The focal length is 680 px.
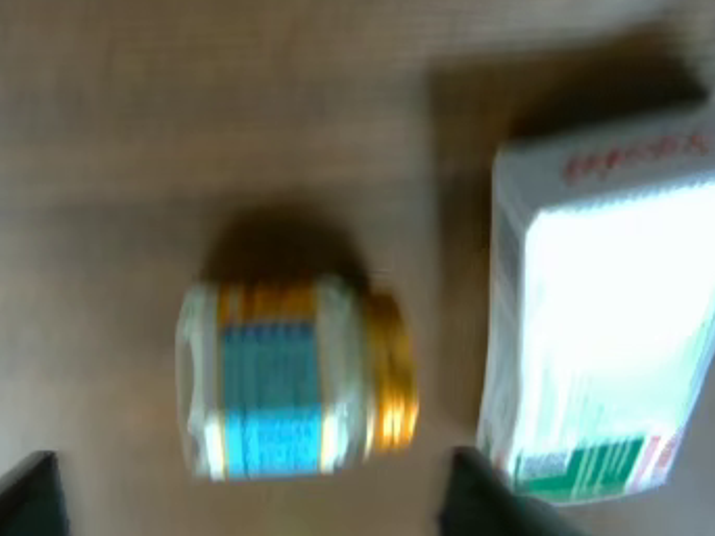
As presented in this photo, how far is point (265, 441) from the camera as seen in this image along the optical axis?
0.15 m

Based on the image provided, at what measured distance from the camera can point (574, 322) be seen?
15.5cm

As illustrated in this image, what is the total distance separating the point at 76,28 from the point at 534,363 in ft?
0.40

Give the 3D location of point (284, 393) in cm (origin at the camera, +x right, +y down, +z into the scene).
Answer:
(-1.6, 2.7, 14.4)

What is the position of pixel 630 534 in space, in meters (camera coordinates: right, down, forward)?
(0.115, 0.114, 0.312)

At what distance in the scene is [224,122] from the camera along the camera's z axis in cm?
13.8

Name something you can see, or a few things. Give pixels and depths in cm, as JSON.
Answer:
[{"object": "jar", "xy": [292, 380], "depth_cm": 14.5}, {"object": "carton", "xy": [626, 320], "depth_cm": 15.8}]

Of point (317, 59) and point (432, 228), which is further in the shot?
point (432, 228)

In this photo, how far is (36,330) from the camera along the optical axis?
0.17 meters

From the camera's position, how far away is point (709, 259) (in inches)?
5.88

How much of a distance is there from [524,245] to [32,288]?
114mm

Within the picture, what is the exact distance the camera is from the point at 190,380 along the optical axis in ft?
0.48

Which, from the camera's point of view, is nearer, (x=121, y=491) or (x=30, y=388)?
(x=30, y=388)

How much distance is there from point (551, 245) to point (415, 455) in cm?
12.4

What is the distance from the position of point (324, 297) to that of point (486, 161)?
4.8cm

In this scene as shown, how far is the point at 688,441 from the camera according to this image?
0.26 metres

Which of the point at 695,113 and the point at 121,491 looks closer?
the point at 695,113

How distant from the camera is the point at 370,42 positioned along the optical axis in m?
0.13
